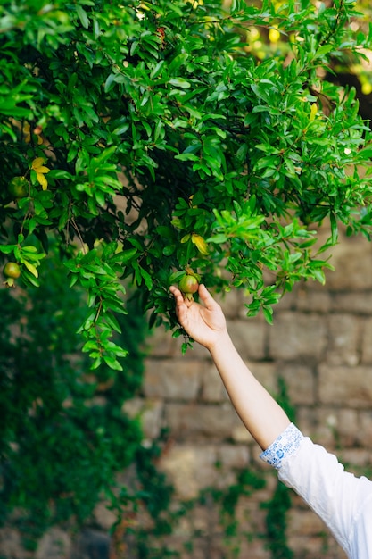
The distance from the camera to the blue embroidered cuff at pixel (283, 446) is 2.51 meters.
